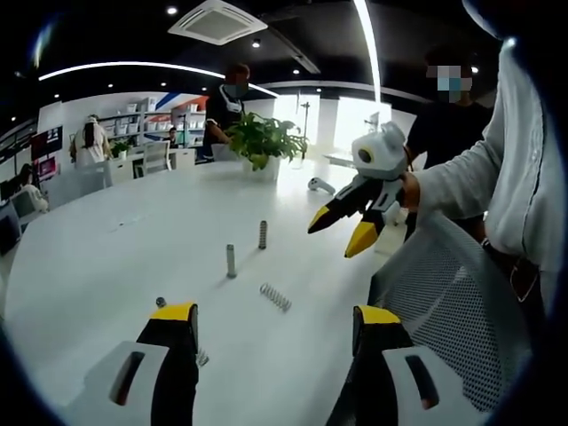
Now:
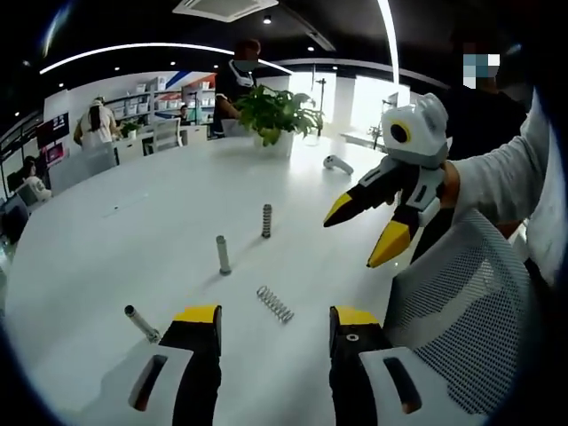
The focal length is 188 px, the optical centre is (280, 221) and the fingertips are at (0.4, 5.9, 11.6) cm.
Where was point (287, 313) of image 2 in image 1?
[287, 303]
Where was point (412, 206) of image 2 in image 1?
[376, 209]
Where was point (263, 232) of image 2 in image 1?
[259, 244]
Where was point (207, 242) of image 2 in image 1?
[206, 255]
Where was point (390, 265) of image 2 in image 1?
[370, 265]
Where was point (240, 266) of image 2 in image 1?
[244, 271]
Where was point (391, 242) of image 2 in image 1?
[361, 236]
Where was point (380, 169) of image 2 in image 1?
[352, 186]
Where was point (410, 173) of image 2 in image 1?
[376, 186]
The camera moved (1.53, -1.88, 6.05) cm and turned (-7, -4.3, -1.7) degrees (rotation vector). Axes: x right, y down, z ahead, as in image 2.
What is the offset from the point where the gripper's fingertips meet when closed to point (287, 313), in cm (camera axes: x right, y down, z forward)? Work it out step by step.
Match in image 1: (287, 303)
Lens distortion: small
Corrected for the turn = (287, 303) rotated by (7, 4.3, 1.7) degrees = (299, 278)
Disparity in y = 278 − 313 = -35 px
Pixels from centre = 278 − 221 = 57 px
Depth = (focal length × move down − pixels from centre × move ahead) / disparity = (188 × (-1.88) − 57 × 6.05) / (-35) = (-353.44 − 344.85) / (-35) = -698.29 / (-35) = 20.0 cm
Right of the camera ≈ 0.8 cm
Down from the camera ≈ 10.8 cm
From the fingertips = (right, down, depth) − fingertips = (0.8, 10.8, 20.0) − (0.4, 5.9, 11.6) = (0.4, 4.9, 8.4) cm
Would closing now pinch that exact spot? no
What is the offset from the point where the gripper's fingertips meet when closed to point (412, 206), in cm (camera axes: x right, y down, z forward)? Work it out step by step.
Match in image 1: (376, 209)
Lens distortion: too large to triangulate
Depth by eye ≈ 14.9 cm
Right of the camera ≈ 12.7 cm
Down from the camera ≈ -1.5 cm
From the fingertips = (right, down, depth) − fingertips = (12.7, -1.5, 14.9) − (0.4, 5.9, 11.6) = (12.3, -7.4, 3.3) cm
Would closing now pinch that exact spot? no
